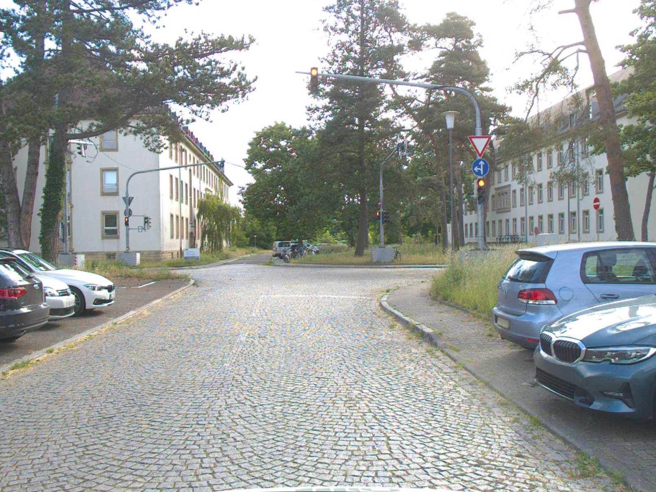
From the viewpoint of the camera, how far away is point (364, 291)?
21409 millimetres

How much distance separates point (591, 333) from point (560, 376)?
558mm

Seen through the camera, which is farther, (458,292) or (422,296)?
(422,296)

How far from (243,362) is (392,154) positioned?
34052 millimetres

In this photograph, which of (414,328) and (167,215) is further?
(167,215)

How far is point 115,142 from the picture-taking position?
55.2m

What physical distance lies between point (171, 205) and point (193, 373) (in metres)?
54.0

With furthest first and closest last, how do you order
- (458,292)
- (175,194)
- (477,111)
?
1. (175,194)
2. (477,111)
3. (458,292)

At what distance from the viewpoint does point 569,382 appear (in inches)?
233

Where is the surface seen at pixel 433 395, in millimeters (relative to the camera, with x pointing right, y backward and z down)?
(1086, -6842, 1465)

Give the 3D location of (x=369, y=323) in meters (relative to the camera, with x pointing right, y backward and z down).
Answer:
(0.82, -13.05, 1.45)

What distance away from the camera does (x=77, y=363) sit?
9.03 m

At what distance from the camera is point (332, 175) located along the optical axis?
48250 mm

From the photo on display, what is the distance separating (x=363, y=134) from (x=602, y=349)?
147 feet

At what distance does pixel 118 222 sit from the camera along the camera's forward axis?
55.1m

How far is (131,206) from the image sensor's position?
55.1 metres

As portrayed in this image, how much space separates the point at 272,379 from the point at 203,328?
4.83 meters

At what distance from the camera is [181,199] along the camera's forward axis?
67.0m

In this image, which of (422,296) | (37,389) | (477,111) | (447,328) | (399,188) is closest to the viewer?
(37,389)

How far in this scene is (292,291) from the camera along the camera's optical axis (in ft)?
69.6

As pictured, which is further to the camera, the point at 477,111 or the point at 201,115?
the point at 477,111

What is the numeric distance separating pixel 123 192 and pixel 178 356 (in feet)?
159

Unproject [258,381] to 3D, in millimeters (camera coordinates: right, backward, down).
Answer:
(-780, -7425, 1450)
